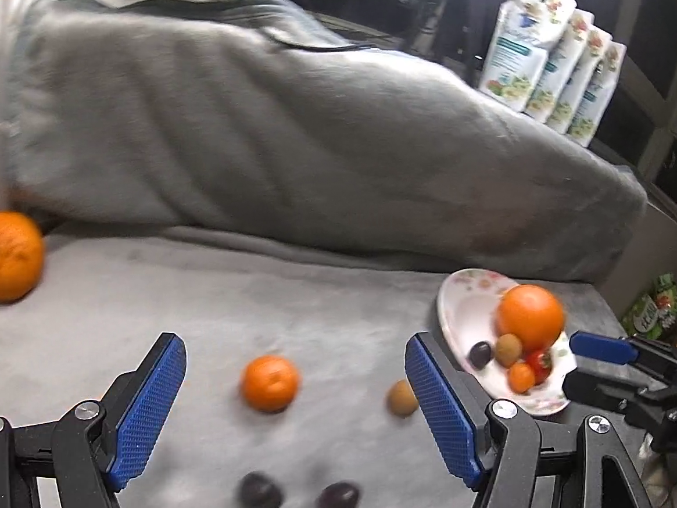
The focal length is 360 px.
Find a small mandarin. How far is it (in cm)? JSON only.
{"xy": [271, 383], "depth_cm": 21.1}
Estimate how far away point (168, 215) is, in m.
0.313
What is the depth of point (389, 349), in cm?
28.3
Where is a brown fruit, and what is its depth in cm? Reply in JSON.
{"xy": [402, 397], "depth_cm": 23.0}
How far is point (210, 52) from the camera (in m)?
0.232
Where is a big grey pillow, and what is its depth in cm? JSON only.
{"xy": [303, 136], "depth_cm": 27.0}
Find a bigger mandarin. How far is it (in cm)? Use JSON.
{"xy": [5, 255], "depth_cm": 20.3}
